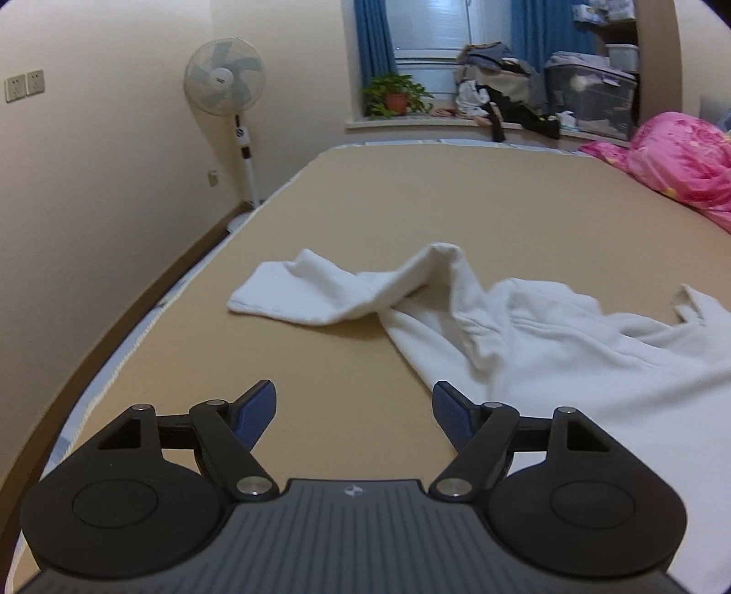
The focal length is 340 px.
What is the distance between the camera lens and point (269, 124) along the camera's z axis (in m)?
1.700

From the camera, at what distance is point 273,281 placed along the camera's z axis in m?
0.409

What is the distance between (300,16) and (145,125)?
1.028 m

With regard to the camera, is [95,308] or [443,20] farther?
[443,20]

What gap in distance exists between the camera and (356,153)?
1.134 meters

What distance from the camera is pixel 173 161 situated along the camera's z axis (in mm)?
1402

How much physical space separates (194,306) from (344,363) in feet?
0.747

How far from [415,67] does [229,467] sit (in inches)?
102.12

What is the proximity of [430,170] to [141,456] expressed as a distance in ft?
3.022

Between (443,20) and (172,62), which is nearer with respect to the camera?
(172,62)

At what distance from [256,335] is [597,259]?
1.574 feet

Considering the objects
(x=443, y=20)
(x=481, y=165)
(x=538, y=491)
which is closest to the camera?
(x=538, y=491)

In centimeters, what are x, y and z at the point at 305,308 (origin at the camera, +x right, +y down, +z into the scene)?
(-5.3, 0.4, 35.9)

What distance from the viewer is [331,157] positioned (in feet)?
3.685

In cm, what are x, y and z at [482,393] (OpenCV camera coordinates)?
(9.2, 6.4, 23.0)

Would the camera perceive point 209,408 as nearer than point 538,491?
No

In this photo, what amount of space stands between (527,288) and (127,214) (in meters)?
1.493

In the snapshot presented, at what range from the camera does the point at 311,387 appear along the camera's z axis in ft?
0.912

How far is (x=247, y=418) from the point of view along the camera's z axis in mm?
105

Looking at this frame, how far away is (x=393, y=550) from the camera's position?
4.4 cm

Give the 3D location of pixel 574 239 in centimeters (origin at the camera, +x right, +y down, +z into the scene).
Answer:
(35.9, -10.7, 46.9)

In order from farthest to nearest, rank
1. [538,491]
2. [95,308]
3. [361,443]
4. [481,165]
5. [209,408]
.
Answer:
[95,308] > [481,165] > [361,443] > [209,408] > [538,491]

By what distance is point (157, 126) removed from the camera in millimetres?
1241
